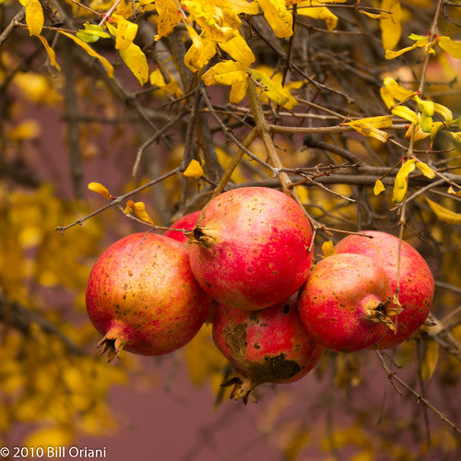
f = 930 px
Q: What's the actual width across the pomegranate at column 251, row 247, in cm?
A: 8.2
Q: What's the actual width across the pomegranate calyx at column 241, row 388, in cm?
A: 2.5
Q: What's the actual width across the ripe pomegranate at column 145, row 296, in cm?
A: 8.4
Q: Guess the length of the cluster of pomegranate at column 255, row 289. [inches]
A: 9.2
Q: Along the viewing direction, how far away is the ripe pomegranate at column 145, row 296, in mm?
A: 633
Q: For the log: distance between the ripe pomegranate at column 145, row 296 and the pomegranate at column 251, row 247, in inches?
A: 3.5
